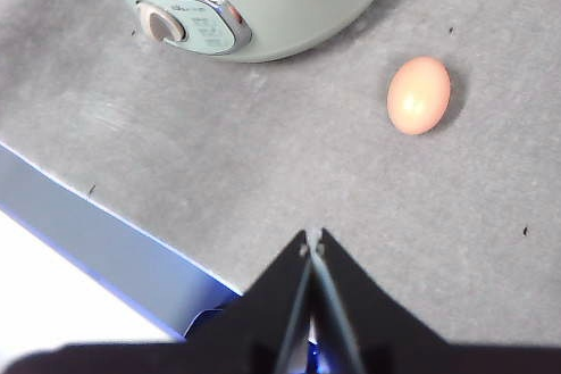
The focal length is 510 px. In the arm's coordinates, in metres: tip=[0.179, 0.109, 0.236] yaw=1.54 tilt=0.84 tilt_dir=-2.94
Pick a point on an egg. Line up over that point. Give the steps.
Egg: pixel (419, 91)
Going straight down, the gripper lands at: (393, 331)
Error right in the picture: about 0.030 m
Error up in the picture: about 0.154 m
Picture right, in the arm's axes = (cos(yaw), sin(yaw)) = (cos(1.54), sin(1.54)) = (0.031, 1.000)
Picture up, in the arm's axes = (-sin(yaw), cos(yaw)) = (-1.000, 0.031)
Move = error right * picture right + error up * picture up = 0.030 * (0.031, 1.000) + 0.154 * (-1.000, 0.031) = (-0.153, 0.035) m
Goal = tip + move = (0.179, 0.109) + (-0.153, 0.035) = (0.026, 0.144) m
Distance to move = sqrt((-0.153)^2 + 0.035^2) = 0.157 m
Already lined up (within 0.02 m)? 0.157 >= 0.02, so no
